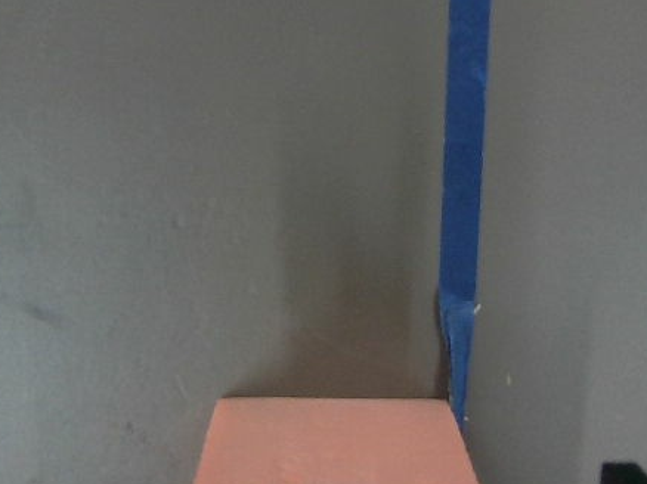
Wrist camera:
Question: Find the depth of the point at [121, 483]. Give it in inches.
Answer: 7.4 inches

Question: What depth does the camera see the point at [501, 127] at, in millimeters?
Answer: 170 millimeters

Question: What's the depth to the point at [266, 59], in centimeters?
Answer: 16.6 centimeters

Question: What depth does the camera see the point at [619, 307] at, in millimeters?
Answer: 179 millimeters

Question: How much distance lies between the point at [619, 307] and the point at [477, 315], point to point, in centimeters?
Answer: 3.7 centimeters

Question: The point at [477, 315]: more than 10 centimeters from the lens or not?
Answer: yes

